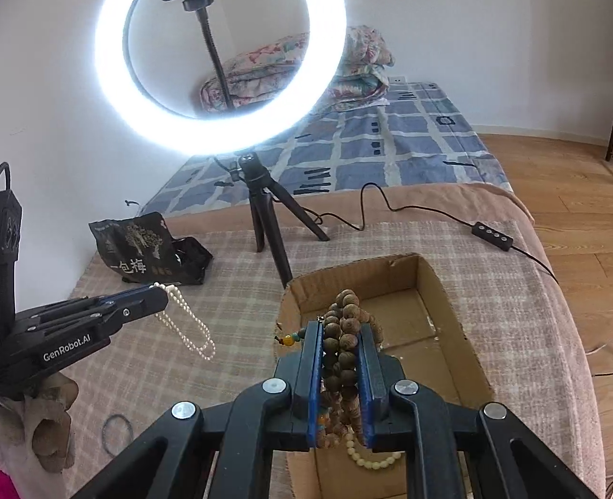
Can you tell how far the spot at pixel (111, 85) is from the camera? A rough figure will do.
9 in

Can you tell how far the spot at pixel (339, 395) is from the camera? A rough figure will do.
4 in

Can you tell how far the spot at pixel (354, 139) is from the camera? A rough figure will do.
31 in

Can you tell how far the spot at pixel (236, 219) is from the camera? A rough figure will do.
23 in

